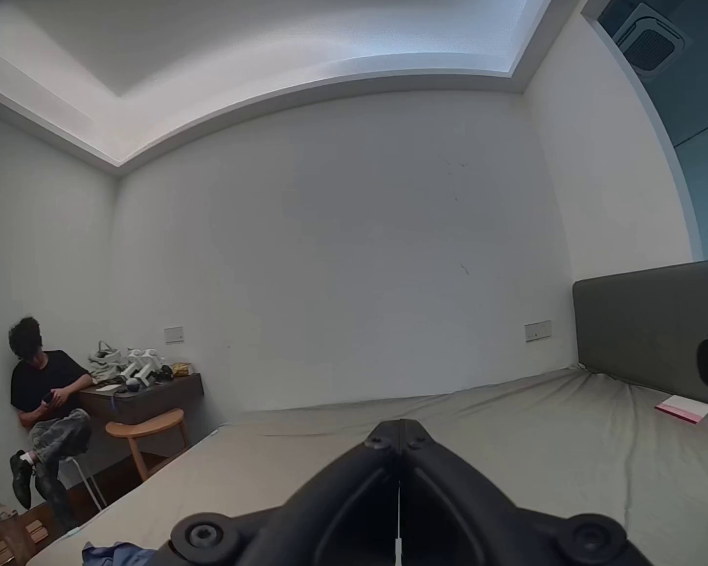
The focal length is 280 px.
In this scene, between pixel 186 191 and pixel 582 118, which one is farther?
pixel 186 191

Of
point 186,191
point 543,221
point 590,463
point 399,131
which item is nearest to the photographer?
point 590,463

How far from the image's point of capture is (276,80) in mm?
1546

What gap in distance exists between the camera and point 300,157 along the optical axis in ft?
5.135

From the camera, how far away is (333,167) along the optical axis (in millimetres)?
1528

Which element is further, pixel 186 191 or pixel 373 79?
pixel 186 191

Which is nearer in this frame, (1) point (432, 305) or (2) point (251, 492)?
(2) point (251, 492)

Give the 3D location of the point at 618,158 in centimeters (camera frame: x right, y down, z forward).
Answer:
(114.4, -60.2, 77.0)

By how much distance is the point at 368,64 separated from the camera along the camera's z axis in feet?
4.849

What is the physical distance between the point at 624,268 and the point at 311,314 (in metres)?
1.594

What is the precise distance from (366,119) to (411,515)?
182.6 cm

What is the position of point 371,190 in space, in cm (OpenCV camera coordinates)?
(8.4, -51.2, 148.5)

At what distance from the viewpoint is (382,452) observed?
0.261ft

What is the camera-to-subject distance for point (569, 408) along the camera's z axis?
77.3 cm

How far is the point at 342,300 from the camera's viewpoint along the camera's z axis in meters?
1.448

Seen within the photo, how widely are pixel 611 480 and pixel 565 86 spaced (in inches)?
71.09

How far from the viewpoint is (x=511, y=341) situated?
1304 mm

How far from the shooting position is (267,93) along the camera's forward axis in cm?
148.7

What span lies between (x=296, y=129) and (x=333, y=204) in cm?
61.0

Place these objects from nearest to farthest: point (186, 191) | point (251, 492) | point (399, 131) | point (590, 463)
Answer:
point (590, 463) < point (251, 492) < point (399, 131) < point (186, 191)

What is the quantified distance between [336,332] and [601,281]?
1392 millimetres

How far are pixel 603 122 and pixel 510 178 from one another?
0.654 metres

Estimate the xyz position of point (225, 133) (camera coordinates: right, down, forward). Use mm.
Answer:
(-936, -1047, 1672)
